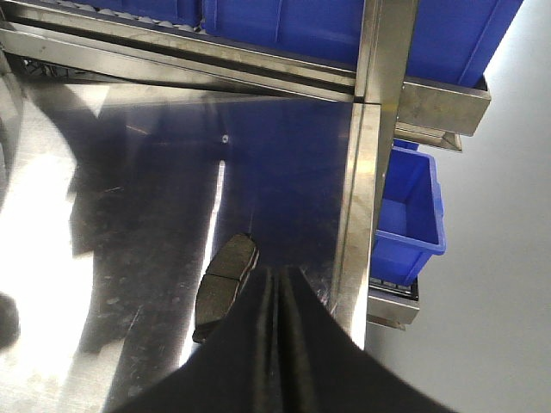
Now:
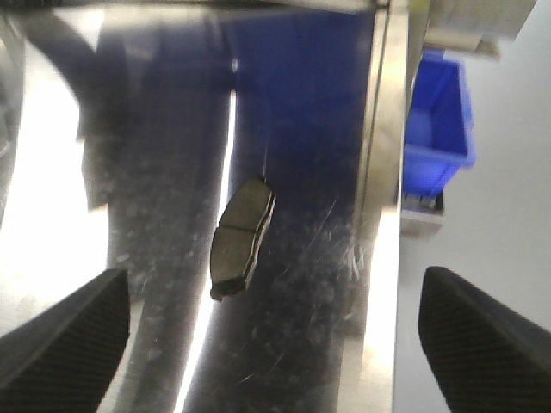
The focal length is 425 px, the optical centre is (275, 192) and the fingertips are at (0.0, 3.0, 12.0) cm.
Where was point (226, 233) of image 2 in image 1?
[212, 281]
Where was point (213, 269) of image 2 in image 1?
[198, 312]
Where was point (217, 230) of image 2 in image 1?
[204, 277]
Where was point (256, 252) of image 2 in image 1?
[238, 298]
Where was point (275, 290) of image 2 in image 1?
[255, 334]
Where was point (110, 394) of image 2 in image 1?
out of view
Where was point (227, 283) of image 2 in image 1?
[210, 325]
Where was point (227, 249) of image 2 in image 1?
[212, 294]
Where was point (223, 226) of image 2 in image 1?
[209, 275]
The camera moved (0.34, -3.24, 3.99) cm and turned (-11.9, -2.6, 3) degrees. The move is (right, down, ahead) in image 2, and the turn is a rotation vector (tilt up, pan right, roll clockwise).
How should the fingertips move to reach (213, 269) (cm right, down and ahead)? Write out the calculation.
Match in image 1: (198, 312)
Lens distortion: small
Corrected for the turn = (198, 312) rotated by (11.9, 2.6, -3) degrees = (224, 223)
Shift in y = 223 - 269 = -46 px
Pixels from centre = 223 - 192 = 31 px
Depth = (focal length * move down - pixels from centre * move ahead) / shift = (425 * (-3.24) - 31 * 3.99) / (-46) = (-1377 - 123.69) / (-46) = -1500.69 / (-46) = 32.6 cm
Right of the camera = (x - centre x) * depth / focal length = (213 - 275) * 32.6 / 425 = -4.8 cm
Down from the camera = (y - centre y) * depth / focal length = (269 - 192) * 32.6 / 425 = 5.9 cm
From the fingertips = (right, down, depth) - fingertips = (-4.8, 5.9, 32.6) - (0.0, 3.0, 12.0) = (-4.8, 2.9, 20.6) cm
If I closed now, would that point be between the fingertips? no
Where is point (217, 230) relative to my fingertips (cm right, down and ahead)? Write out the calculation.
Match in image 1: (204, 277)
Lens distortion: small
Corrected for the turn = (204, 277) rotated by (11.9, 2.6, -3) degrees = (227, 190)
Shift in y = 190 - 230 = -40 px
Pixels from centre = 190 - 192 = -2 px
Depth = (focal length * move down - pixels from centre * move ahead) / shift = (425 * (-3.24) - (-2) * 3.99) / (-40) = (-1377 - (-7.98)) / (-40) = -1369.02 / (-40) = 34.2 cm
Right of the camera = (x - centre x) * depth / focal length = (217 - 275) * 34.2 / 425 = -4.7 cm
Down from the camera = (y - centre y) * depth / focal length = (230 - 192) * 34.2 / 425 = 3.1 cm
From the fingertips = (right, down, depth) - fingertips = (-4.7, 3.1, 34.2) - (0.0, 3.0, 12.0) = (-4.7, 0.1, 22.2) cm
If I closed now, would that point be between the fingertips? no
